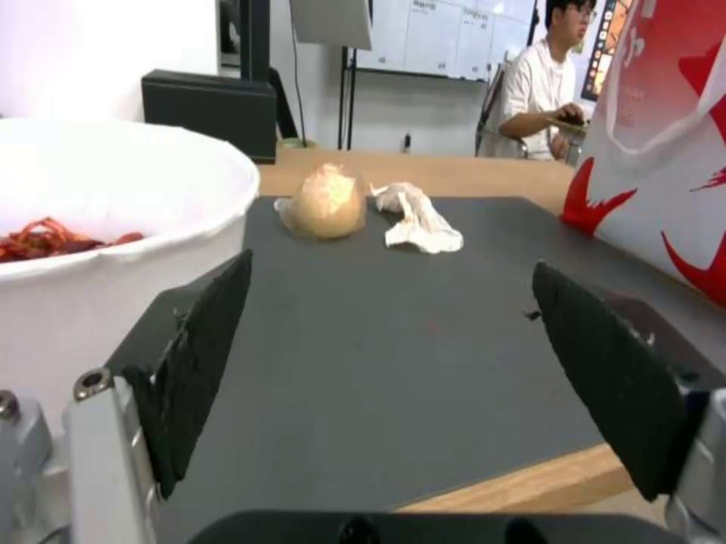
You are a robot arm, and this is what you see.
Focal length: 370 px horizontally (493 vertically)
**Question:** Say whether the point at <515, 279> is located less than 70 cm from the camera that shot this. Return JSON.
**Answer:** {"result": true}

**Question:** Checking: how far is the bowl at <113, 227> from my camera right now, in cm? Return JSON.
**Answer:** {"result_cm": 30.9}

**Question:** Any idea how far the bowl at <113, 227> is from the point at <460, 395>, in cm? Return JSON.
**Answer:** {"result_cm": 30.2}

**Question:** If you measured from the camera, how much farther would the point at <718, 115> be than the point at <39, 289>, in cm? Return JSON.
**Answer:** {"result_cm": 21.4}

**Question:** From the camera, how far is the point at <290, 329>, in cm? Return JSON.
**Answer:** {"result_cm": 29.1}

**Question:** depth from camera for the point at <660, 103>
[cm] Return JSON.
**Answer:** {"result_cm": 39.6}

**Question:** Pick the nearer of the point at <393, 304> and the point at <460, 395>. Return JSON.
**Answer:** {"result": "point at <460, 395>"}

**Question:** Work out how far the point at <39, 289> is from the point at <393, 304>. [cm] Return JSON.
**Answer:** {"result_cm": 25.2}

